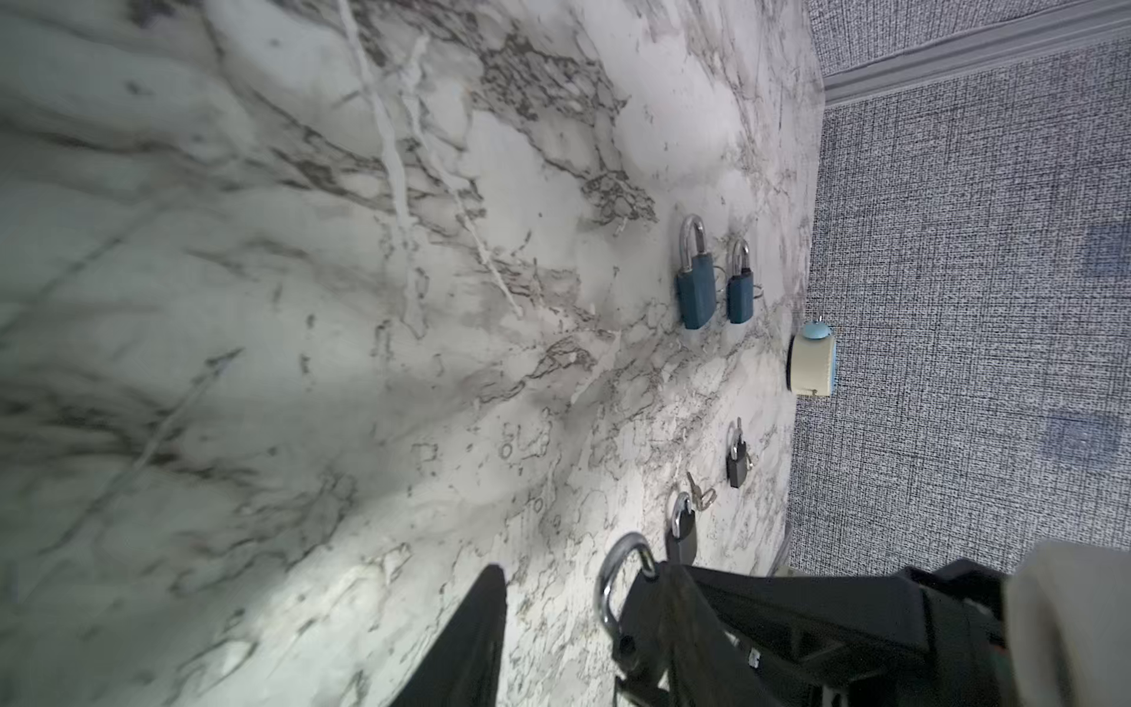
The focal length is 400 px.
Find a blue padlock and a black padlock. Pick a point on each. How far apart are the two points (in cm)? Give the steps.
Blue padlock: pixel (697, 266), depth ≈ 24.3 cm
Black padlock: pixel (681, 538), depth ≈ 26.3 cm
Gap in the image plane ≈ 16.4 cm
Depth gap = 26.3 − 24.3 = 2.0 cm
Distance = √(gap in the image plane² + depth gap²) = √(16.4² + 2.0²) = 16.5 cm
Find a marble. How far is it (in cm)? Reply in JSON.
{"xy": [355, 372], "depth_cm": 9.9}
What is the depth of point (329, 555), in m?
0.098
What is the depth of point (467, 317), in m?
0.125
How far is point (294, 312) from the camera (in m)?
0.088
